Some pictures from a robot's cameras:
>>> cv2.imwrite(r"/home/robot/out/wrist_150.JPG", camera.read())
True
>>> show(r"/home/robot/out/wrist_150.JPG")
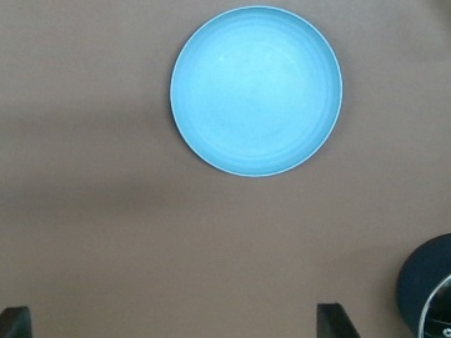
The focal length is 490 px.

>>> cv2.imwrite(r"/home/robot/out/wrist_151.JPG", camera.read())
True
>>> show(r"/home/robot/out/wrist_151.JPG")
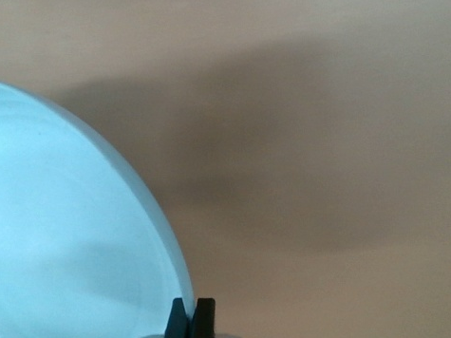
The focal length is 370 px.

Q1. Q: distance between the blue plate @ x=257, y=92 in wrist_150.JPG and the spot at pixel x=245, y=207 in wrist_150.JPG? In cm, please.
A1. 14.6 cm

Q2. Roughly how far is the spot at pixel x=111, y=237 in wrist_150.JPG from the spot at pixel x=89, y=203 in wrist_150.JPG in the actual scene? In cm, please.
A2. 5.2 cm

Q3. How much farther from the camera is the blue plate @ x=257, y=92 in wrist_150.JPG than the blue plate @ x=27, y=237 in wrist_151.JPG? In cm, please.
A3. 38.1 cm

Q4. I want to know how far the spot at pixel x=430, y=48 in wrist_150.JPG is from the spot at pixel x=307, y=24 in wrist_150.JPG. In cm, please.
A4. 15.4 cm

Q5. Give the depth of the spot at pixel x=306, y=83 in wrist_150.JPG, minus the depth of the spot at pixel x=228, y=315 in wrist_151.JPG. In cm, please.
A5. 13.6 cm

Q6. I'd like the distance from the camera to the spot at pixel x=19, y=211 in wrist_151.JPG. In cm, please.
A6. 18.8 cm

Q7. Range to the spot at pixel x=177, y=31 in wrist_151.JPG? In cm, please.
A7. 32.6 cm

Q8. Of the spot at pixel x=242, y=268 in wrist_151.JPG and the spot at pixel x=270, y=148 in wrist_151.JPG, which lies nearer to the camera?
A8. the spot at pixel x=270, y=148 in wrist_151.JPG

